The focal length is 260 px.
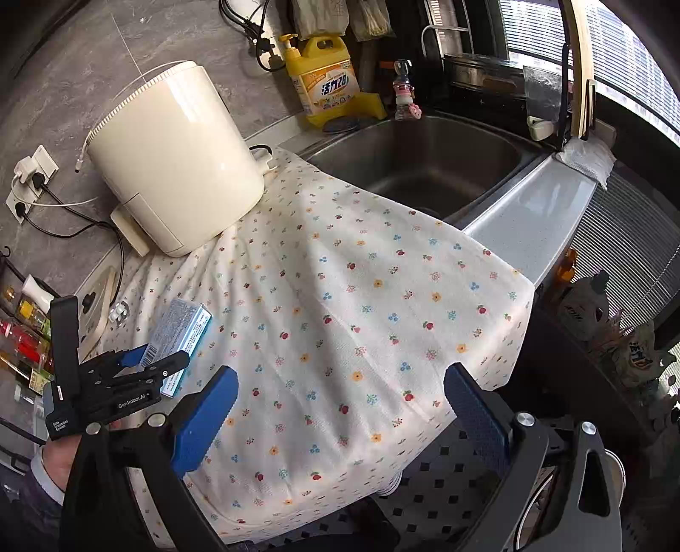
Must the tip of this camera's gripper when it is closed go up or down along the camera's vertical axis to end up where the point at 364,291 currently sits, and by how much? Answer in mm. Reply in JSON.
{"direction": "up", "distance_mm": 36}

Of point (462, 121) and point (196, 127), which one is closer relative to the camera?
point (196, 127)

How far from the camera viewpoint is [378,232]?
0.829ft

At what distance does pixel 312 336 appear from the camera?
0.698 ft

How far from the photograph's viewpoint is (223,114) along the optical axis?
10.53 inches

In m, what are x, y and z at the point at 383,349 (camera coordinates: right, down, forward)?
(0.033, 0.043, 0.189)

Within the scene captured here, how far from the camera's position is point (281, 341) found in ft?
0.733

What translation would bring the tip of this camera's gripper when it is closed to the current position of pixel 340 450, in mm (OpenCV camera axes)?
(-1, 74, 28)

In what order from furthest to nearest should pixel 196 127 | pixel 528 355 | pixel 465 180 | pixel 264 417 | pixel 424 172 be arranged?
pixel 528 355 > pixel 424 172 > pixel 465 180 > pixel 196 127 > pixel 264 417

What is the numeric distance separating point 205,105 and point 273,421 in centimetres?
35.7

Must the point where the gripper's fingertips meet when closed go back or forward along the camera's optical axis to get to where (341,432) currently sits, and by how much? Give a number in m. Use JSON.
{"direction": "forward", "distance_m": 0.034}

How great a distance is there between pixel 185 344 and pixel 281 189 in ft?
0.828

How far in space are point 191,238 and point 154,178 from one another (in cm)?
10.8

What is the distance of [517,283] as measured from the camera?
0.186 m

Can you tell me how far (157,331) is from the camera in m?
0.248

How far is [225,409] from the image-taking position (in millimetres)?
93

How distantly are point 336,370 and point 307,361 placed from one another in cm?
2.9

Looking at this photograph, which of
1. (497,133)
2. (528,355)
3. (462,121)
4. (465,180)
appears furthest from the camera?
(528,355)

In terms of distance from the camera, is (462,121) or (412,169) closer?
(462,121)

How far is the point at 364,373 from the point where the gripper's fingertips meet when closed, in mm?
58

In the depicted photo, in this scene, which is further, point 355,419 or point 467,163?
point 467,163

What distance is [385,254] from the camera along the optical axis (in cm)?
23.1

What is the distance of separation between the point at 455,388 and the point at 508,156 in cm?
43.0

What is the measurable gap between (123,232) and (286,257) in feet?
1.087

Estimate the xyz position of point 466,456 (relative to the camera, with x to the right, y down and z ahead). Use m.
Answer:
(0.498, 0.650, 0.785)

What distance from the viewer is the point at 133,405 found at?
147mm

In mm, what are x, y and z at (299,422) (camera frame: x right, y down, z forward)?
(-30, 98, 176)
